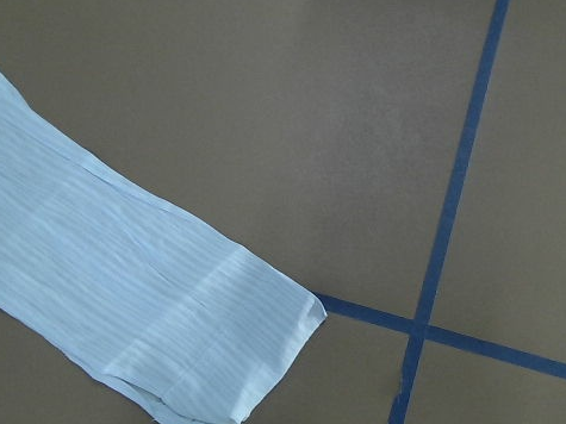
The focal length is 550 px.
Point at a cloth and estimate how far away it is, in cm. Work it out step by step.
Position in the image: (156, 304)
Opposite edges: (11, 314), (118, 174)
Size in pixels = √((118 - 11)² + (314 - 174)²) = 176 px
Actual size ≈ 11.5 cm
Depth = focal length × actual size / size in pixels = 550 × 11.5 / 176 = 35.9 cm
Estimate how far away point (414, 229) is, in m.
0.377
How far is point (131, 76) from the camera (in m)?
0.396
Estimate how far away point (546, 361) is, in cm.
36.0
